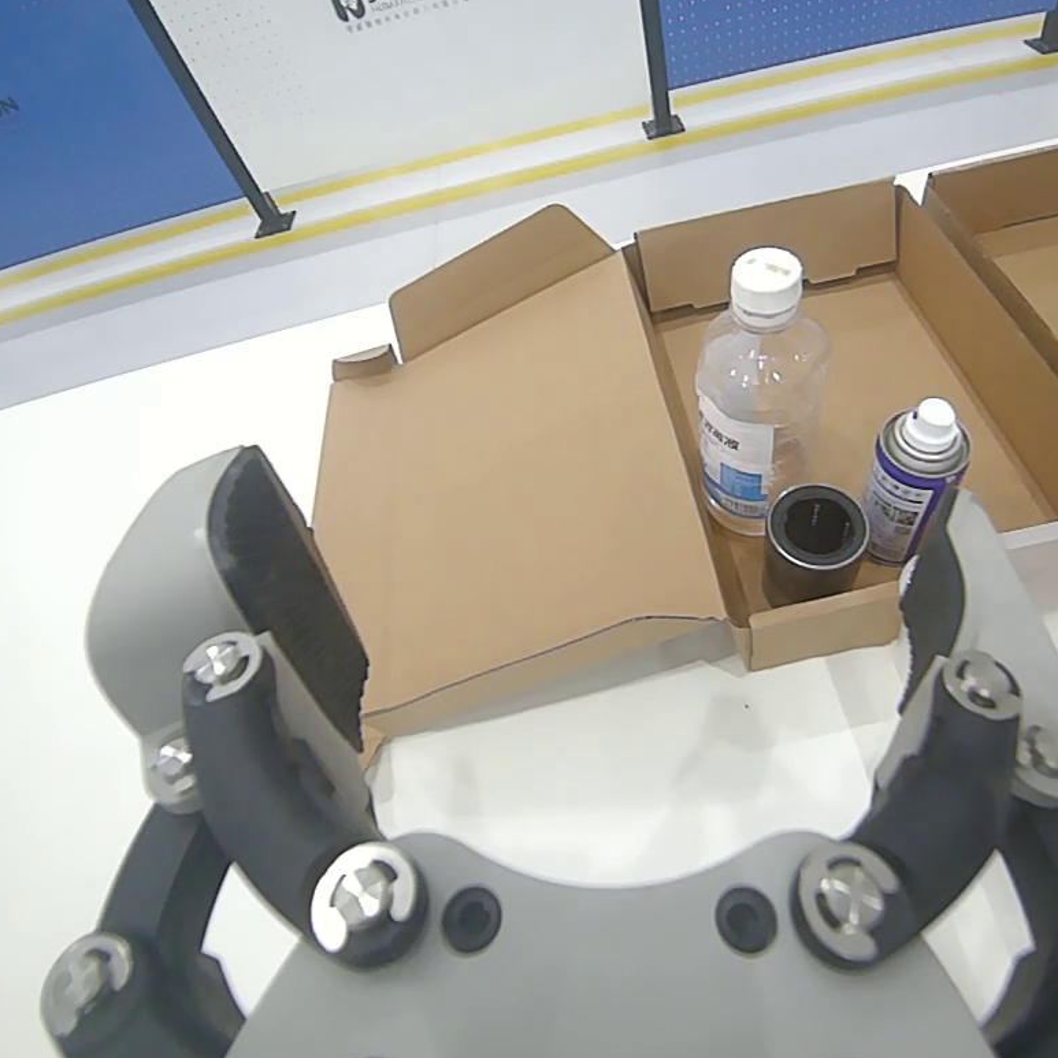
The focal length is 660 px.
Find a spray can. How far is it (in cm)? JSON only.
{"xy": [917, 474], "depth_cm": 31.2}
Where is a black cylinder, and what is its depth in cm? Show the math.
Position in the image: (817, 542)
Edges: (811, 599), (819, 485)
Apparent size = sqrt((819 - 811)^2 + (599 - 485)^2) = 114 px
True size ≈ 5.9 cm
Distance from the camera = focal length * true size / apparent size = 660 * 5.9 / 114 = 34.2 cm
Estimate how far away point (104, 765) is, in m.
0.389
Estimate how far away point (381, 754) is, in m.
0.368
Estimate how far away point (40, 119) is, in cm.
202.6
